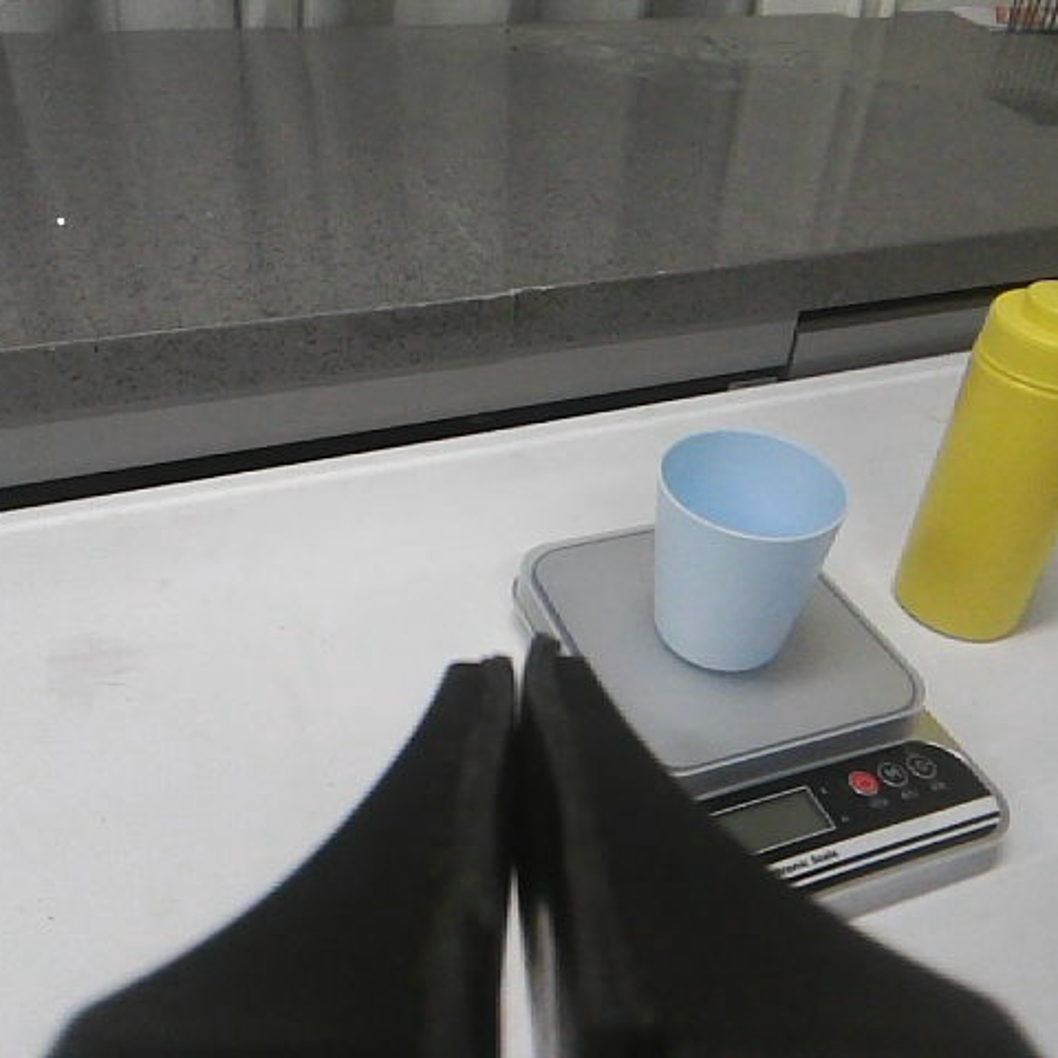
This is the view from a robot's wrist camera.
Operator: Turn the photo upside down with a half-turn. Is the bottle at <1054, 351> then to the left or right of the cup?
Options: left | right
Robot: left
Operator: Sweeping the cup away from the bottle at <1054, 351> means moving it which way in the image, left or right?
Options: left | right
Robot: left
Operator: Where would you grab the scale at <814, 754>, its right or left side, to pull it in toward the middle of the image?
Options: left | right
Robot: left
